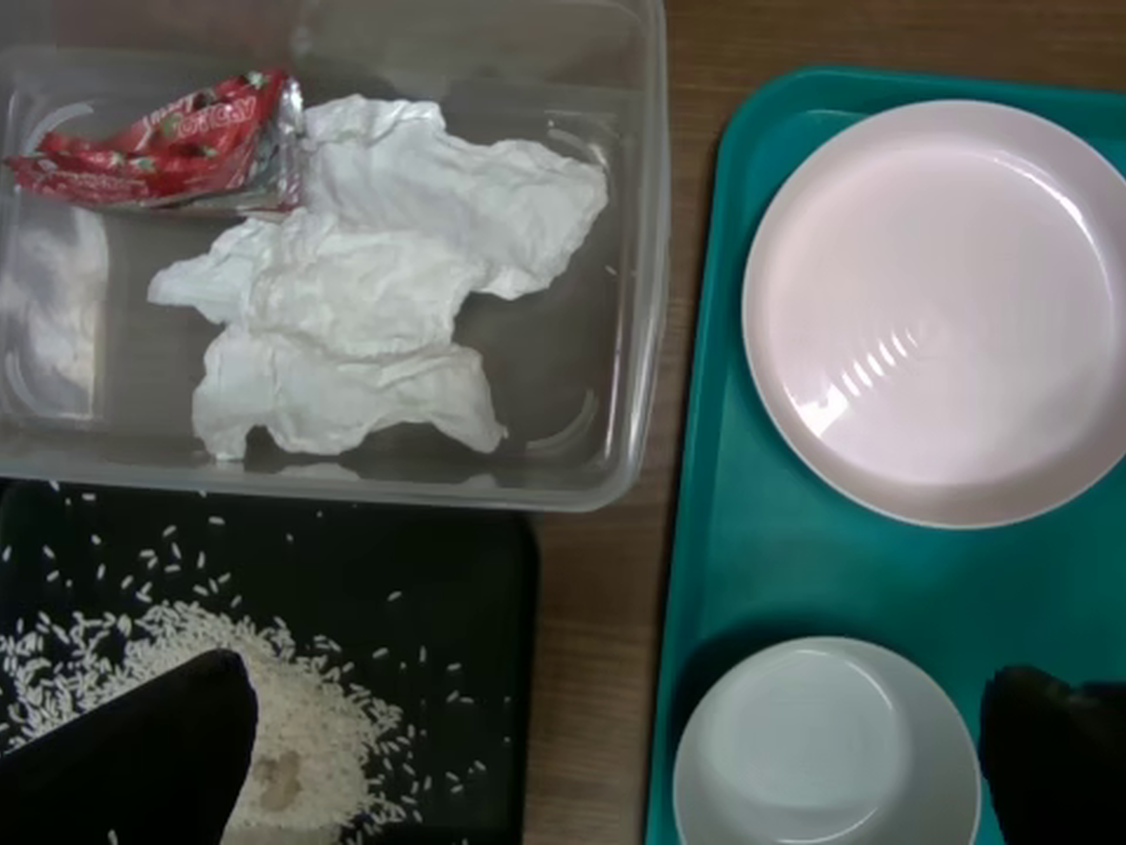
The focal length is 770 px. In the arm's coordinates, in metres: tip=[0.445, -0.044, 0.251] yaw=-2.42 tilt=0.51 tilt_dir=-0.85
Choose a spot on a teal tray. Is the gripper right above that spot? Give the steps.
Teal tray: at (1059, 595)
Spot straight below the gripper: (617, 528)
Gap right in the image ≈ 0.202 m
Gap up in the image ≈ -0.027 m
Image right, in the arm's axes = (cos(yaw), sin(yaw)) = (cos(-2.42), sin(-2.42)) = (-0.751, -0.661)
Image up, in the arm's axes = (-sin(yaw), cos(yaw)) = (0.661, -0.751)
Move = gap right × image right + gap up × image up = 0.202 × (-0.751, -0.661) + (-0.027) × (0.661, -0.751) = (-0.170, -0.113) m
New position = tip + move = (0.445, -0.044) + (-0.170, -0.113) = (0.275, -0.157) m
Length of the move = √((-0.170)² + (-0.113)²) = 0.204 m
Lined up (within 0.02 m)? 0.204 ≥ 0.02, so no
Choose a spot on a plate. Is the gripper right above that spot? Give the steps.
Plate: at (960, 327)
Spot straight below the gripper: (617, 528)
Gap right in the image ≈ 0.156 m
Gap up in the image ≈ 0.094 m
Image right, in the arm's axes = (cos(yaw), sin(yaw)) = (cos(-2.42), sin(-2.42)) = (-0.751, -0.661)
Image up, in the arm's axes = (-sin(yaw), cos(yaw)) = (0.661, -0.751)
Move = gap right × image right + gap up × image up = 0.156 × (-0.751, -0.661) + 0.094 × (0.661, -0.751) = (-0.055, -0.174) m
New position = tip + move = (0.445, -0.044) + (-0.055, -0.174) = (0.390, -0.218) m
Length of the move = √((-0.055)² + (-0.174)²) = 0.182 m
Lined up (within 0.02 m)? 0.182 ≥ 0.02, so no
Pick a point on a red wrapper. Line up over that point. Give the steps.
Red wrapper: at (205, 156)
Spot straight below the gripper: (617, 528)
Gap right in the image ≈ -0.174 m
Gap up in the image ≈ 0.156 m
Image right, in the arm's axes = (cos(yaw), sin(yaw)) = (cos(-2.42), sin(-2.42)) = (-0.751, -0.661)
Image up, in the arm's axes = (-sin(yaw), cos(yaw)) = (0.661, -0.751)
Move = gap right × image right + gap up × image up = -0.174 × (-0.751, -0.661) + 0.156 × (0.661, -0.751) = (0.234, -0.002) m
New position = tip + move = (0.445, -0.044) + (0.234, -0.002) = (0.679, -0.046) m
Length of the move = √(0.234² + (-0.002)²) = 0.234 m
Lined up already (within 0.02 m)? 0.234 ≥ 0.02, so no
